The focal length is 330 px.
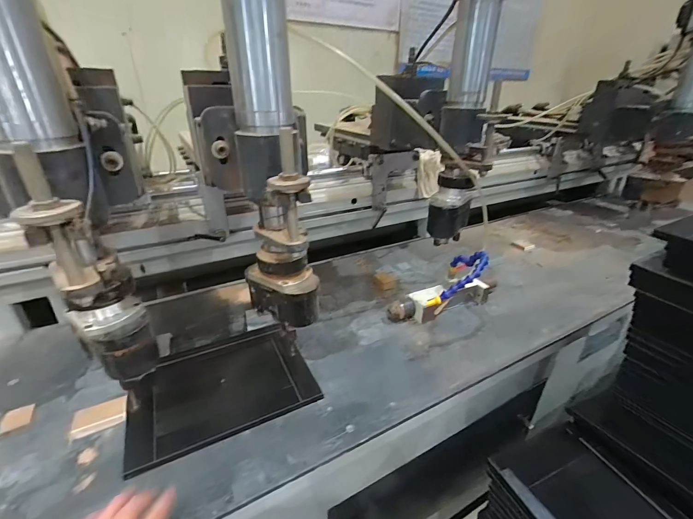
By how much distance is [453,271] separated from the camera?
0.769m

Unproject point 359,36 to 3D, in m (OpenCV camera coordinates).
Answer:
(0.072, -1.216, 1.819)

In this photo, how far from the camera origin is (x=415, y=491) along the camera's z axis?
3.511 ft

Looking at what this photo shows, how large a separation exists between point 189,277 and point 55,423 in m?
0.556

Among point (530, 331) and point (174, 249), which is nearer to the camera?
point (530, 331)

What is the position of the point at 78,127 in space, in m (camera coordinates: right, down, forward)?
(-0.307, -0.151, 0.382)

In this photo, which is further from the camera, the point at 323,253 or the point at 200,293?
the point at 323,253

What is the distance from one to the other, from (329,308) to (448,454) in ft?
2.259

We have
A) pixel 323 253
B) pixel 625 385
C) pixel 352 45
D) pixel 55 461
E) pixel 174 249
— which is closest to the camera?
pixel 55 461

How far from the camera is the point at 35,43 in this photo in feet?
1.129

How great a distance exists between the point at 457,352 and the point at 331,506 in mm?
377

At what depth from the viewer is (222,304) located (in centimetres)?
79.2

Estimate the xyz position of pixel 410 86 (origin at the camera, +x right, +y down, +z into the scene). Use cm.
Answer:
(15.4, -41.6, 80.0)

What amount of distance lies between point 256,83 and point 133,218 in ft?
1.512

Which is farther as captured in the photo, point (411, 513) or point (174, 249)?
point (411, 513)

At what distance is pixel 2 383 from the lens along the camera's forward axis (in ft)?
1.923

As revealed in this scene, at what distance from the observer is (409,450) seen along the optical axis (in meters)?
0.661

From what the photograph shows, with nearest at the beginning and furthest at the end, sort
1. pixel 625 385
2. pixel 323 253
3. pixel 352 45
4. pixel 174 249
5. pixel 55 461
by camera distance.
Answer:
pixel 55 461, pixel 625 385, pixel 174 249, pixel 323 253, pixel 352 45

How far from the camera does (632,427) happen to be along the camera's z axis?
61.6 cm

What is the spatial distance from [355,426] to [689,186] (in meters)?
2.112

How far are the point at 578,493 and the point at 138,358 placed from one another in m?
0.748

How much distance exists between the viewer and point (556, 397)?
1300 mm

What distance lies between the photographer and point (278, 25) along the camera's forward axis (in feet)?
1.351
